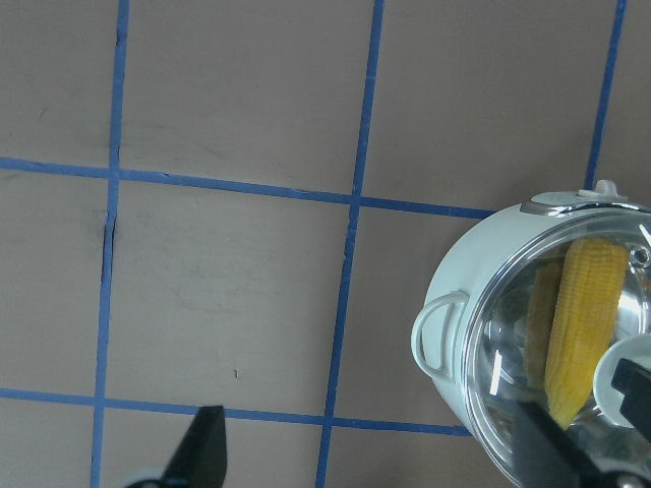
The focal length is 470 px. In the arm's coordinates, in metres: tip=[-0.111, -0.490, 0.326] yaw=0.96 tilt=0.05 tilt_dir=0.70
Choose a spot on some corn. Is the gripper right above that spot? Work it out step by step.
Corn: at (595, 264)
Where the gripper would land: (325, 264)
Offset right in the picture ≈ 0.229 m
Offset up in the picture ≈ 0.011 m
Picture right, in the arm's axes = (cos(yaw), sin(yaw)) = (cos(0.96), sin(0.96)) = (0.574, 0.819)
Picture up, in the arm's axes = (-sin(yaw), cos(yaw)) = (-0.819, 0.574)
Move = offset right × picture right + offset up × picture up = 0.229 × (0.574, 0.819) + 0.011 × (-0.819, 0.574) = (0.122, 0.194) m
New position = tip + move = (-0.111, -0.490) + (0.122, 0.194) = (0.011, -0.296) m
Distance to move = √(0.122² + 0.194²) = 0.229 m
Lined up (within 0.02 m)? 0.229 ≥ 0.02, so no
